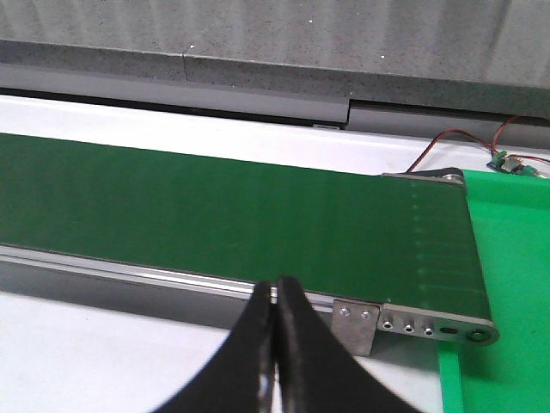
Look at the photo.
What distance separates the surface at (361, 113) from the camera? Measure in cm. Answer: It's 57.6 cm away.
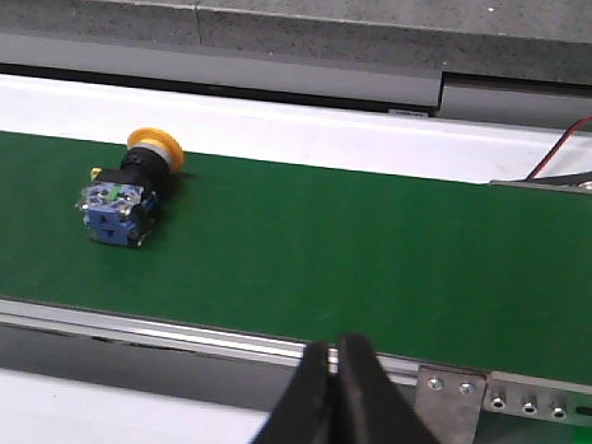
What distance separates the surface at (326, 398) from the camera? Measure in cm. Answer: It's 9.1 cm away.
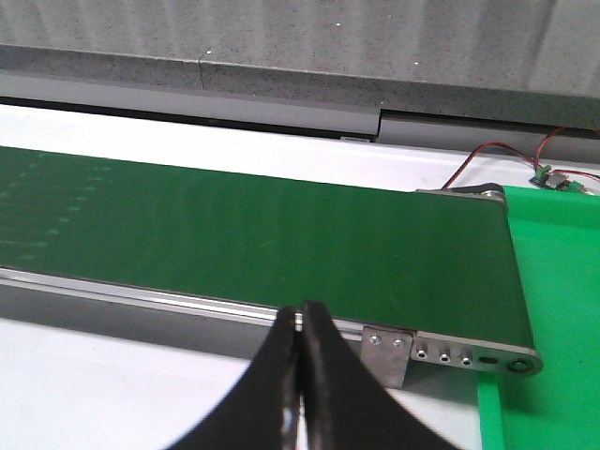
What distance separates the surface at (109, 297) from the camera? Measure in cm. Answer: It's 34.2 cm away.
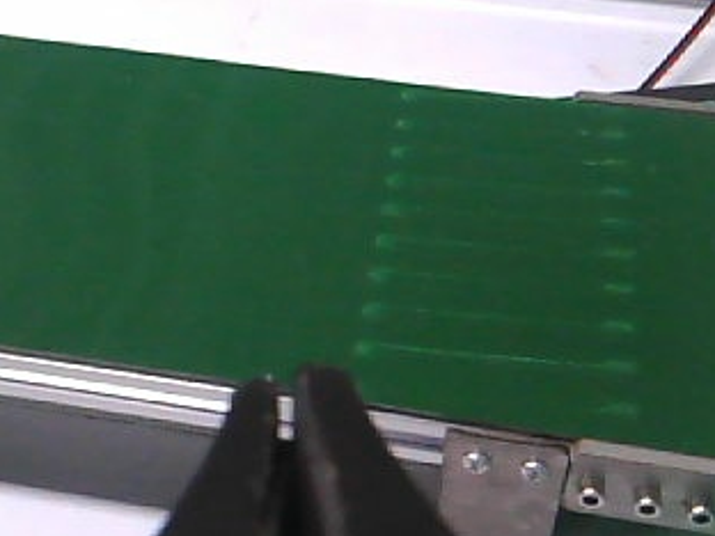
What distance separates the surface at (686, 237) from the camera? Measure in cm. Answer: It's 36.9 cm away.
